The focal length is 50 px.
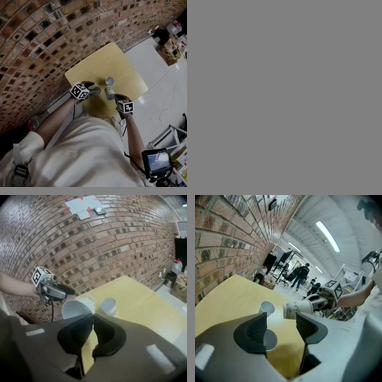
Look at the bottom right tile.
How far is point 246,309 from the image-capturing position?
0.234m

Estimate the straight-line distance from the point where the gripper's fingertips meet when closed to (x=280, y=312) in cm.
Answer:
29.5

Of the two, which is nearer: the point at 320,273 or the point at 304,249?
the point at 304,249

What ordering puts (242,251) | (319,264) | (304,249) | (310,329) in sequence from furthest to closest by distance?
(319,264) → (304,249) → (242,251) → (310,329)

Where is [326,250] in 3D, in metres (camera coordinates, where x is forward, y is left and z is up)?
(2.161, -1.958, 1.847)

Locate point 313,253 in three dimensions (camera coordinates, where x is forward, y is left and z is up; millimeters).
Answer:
(3434, -1851, 2454)

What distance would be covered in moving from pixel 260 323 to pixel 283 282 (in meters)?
3.252

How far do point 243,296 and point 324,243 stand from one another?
3.407 meters

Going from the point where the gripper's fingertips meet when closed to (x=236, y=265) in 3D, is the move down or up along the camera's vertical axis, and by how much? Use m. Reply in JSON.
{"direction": "up", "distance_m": 0.247}

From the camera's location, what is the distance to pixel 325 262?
351.0 centimetres

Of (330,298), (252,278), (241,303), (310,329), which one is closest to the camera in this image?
(310,329)

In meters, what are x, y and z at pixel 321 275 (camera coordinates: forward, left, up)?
(4.602, -3.019, 1.096)

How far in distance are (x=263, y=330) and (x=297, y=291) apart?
3530mm

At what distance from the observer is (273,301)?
42.3 centimetres

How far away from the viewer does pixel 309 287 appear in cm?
450.3

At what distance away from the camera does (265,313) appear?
8.4cm

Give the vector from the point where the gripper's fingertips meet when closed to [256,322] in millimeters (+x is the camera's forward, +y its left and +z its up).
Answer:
(-53, 33, 4)

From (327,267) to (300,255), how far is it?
2.401 meters

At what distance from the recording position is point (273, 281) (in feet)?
6.215

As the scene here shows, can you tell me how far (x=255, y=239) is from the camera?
1.258ft

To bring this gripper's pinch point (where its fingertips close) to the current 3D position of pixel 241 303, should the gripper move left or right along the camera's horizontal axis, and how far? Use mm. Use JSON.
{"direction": "left", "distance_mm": 247}

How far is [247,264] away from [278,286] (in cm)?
194.0

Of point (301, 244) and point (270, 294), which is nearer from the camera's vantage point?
point (270, 294)

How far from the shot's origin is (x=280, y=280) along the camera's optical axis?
3.123 m

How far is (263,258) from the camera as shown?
1.560 m

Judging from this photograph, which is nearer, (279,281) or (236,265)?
(236,265)

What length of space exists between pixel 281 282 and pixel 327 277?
4.149 m
